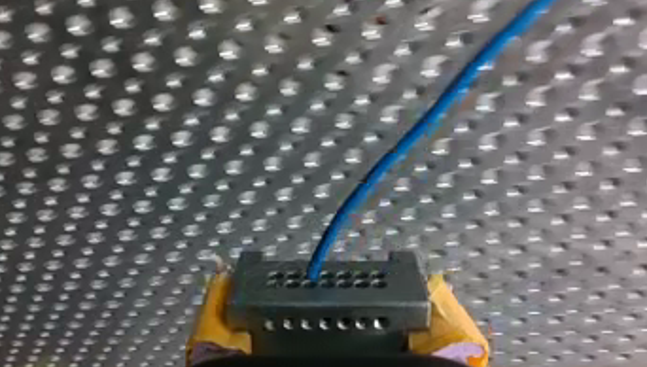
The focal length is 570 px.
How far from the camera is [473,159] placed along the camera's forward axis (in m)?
0.259

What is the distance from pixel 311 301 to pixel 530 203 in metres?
0.188

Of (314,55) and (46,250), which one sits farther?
(46,250)

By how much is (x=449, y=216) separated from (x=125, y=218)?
0.173 metres

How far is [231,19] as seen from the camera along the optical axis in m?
0.229

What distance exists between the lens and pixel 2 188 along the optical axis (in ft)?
1.007

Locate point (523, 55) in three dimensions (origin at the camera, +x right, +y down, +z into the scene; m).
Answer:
(0.077, -0.049, 0.225)

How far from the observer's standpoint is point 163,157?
0.280 meters

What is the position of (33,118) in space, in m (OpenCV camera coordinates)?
(-0.138, -0.031, 0.273)

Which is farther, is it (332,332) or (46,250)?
(46,250)

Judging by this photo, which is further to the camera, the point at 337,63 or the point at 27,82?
the point at 27,82

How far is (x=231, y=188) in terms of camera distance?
28.7 cm

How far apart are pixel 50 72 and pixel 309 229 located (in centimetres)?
14.2

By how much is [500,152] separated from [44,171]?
0.742 feet

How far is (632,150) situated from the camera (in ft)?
0.810

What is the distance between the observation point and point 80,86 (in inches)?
10.13

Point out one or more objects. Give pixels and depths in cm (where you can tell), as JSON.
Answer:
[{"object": "perforated table", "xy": [101, 161], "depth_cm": 28.9}, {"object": "blue cable", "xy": [443, 101]}]

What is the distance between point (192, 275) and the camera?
1.106 feet
